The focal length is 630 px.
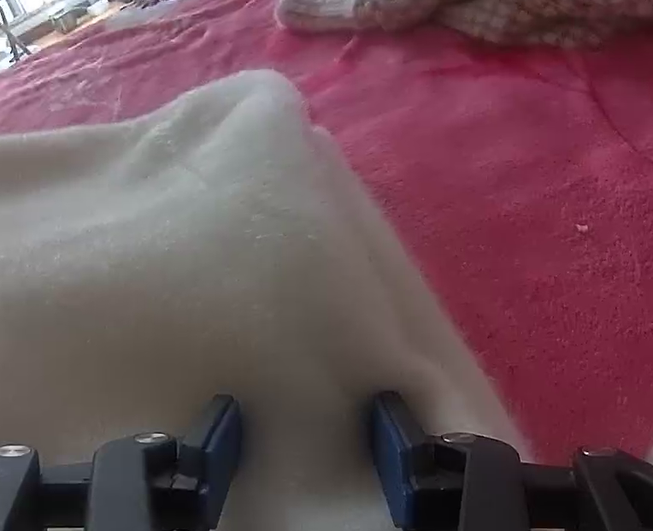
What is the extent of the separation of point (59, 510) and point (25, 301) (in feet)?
0.30

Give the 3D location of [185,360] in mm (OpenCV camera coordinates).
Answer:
(-34, 23, 149)

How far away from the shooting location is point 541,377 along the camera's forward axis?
202 millimetres

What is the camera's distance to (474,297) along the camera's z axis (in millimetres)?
237

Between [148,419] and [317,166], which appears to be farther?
[317,166]

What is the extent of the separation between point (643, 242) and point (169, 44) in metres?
0.48

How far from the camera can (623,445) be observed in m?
0.17

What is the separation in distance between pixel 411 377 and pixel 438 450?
0.152 feet

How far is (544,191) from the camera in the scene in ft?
0.88

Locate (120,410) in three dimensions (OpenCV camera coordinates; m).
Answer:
(-0.049, 0.035, 0.144)

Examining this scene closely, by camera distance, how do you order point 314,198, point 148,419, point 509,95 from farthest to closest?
1. point 509,95
2. point 314,198
3. point 148,419

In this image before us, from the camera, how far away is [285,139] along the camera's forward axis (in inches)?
7.91

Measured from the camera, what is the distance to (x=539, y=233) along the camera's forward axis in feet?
0.82

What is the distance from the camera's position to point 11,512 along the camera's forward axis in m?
0.07

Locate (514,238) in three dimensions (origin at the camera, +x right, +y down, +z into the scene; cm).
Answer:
(7.6, -1.1, 25.3)

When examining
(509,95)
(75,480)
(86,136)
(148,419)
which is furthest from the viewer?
(509,95)

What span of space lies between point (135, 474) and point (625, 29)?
1.221 ft

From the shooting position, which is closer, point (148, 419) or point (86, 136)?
point (148, 419)

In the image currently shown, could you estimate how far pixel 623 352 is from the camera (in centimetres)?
19.9

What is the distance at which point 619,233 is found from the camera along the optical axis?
23.8cm

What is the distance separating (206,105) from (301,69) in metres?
0.22

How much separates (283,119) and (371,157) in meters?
0.12
